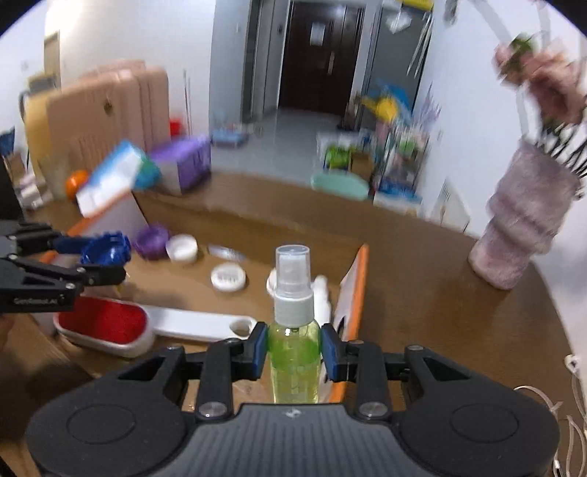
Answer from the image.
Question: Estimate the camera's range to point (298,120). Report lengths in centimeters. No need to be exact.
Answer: It's about 384 cm away.

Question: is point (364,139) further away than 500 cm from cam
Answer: nope

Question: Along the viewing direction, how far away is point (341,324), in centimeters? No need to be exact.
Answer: 25 cm or so.

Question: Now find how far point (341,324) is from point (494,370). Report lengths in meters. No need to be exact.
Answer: About 0.22 m.

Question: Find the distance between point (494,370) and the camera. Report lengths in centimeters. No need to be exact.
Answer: Around 26 cm.

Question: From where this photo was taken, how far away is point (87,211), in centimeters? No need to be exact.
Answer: About 30 cm from the camera.

